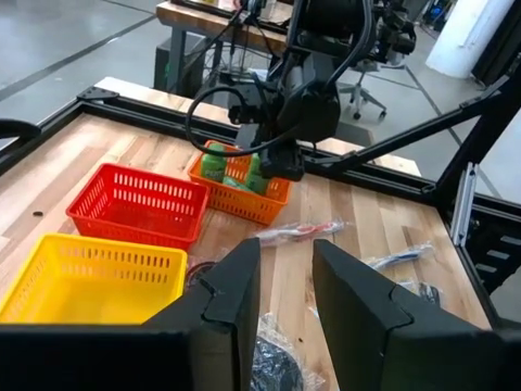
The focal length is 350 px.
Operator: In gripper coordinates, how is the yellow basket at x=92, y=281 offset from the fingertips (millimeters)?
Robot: 194 millimeters left, then 166 millimeters down, then 242 millimeters forward
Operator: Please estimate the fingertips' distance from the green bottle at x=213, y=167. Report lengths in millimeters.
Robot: 408 millimeters
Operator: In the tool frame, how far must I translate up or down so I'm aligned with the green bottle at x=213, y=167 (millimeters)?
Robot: 75 millimeters down
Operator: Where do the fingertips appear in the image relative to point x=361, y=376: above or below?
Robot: above
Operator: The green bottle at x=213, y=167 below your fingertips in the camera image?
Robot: no
